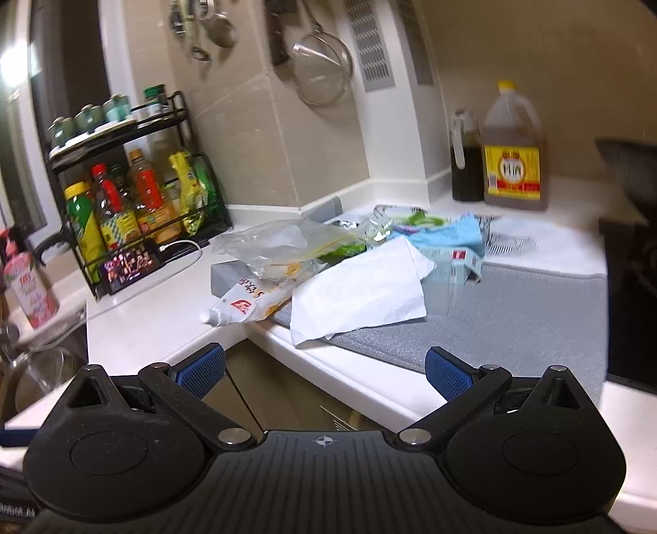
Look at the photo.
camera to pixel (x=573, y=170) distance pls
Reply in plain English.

I'd say 46.8 centimetres.

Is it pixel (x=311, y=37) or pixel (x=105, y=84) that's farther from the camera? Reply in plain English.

That would be pixel (x=105, y=84).

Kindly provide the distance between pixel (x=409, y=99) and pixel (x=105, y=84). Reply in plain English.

Approximately 90.8 centimetres.

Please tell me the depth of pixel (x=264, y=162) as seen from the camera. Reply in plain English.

Estimated at 59.9 centimetres.

